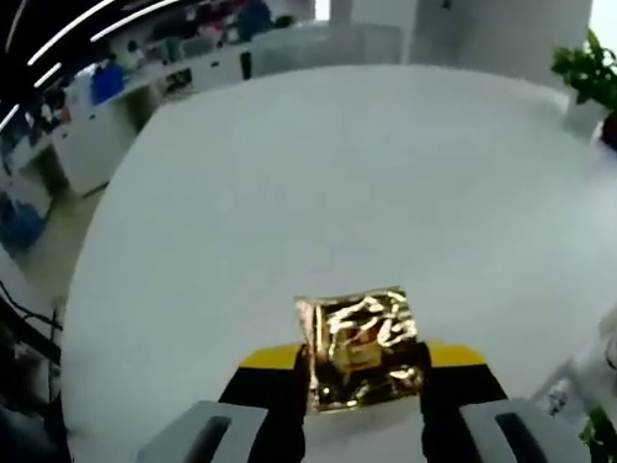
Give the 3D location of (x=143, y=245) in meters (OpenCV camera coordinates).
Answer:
(-0.199, 0.016, 0.266)

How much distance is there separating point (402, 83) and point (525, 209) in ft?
1.684

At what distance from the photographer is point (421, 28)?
6.934ft

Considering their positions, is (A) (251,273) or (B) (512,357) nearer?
(B) (512,357)

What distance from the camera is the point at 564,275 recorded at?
16.7 cm

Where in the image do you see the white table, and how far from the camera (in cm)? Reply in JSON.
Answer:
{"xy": [341, 189], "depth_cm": 28.8}

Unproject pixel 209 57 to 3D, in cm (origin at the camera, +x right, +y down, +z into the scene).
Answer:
(-81.5, -129.8, 156.6)

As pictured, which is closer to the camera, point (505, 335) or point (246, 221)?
point (505, 335)

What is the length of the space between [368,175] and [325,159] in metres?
0.066

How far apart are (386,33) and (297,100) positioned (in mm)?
1385

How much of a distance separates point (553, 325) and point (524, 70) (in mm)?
2558

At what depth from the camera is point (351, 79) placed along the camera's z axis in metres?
0.619

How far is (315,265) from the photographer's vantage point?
22.2cm

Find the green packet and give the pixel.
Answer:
[601, 443]

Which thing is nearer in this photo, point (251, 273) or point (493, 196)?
point (251, 273)

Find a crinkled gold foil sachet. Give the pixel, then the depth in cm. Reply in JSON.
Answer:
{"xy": [360, 346], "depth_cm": 11.6}

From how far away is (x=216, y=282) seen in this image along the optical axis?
8.72 inches

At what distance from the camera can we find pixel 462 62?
194.6 centimetres

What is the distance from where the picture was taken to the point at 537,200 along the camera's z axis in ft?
0.800

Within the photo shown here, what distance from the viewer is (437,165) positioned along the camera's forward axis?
1.003 ft
